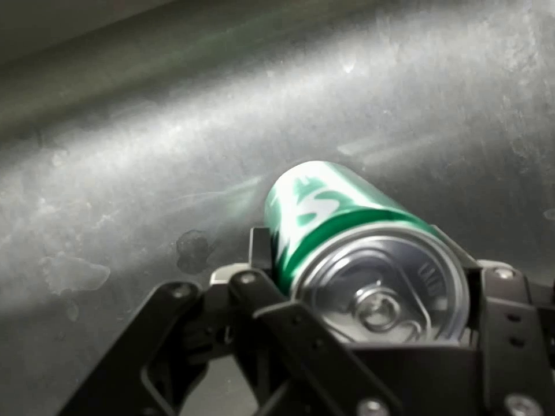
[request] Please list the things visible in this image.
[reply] A beverage can, gripper fingers, and a metal surface.
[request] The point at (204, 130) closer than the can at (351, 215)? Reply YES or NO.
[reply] NO
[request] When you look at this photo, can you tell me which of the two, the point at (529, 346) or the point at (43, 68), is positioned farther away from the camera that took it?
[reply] It's the point at (43, 68).
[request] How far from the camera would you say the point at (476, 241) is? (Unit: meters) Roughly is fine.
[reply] It's roughly 0.23 meters from the lens.
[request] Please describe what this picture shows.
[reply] A green and white beverage can lies between the black jaws of a gripper on a gray metallic surface marked with a few wet spots.
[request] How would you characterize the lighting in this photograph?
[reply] The lighting is uneven, with a bright reflective band across the metal surface and darker areas toward the upper left.
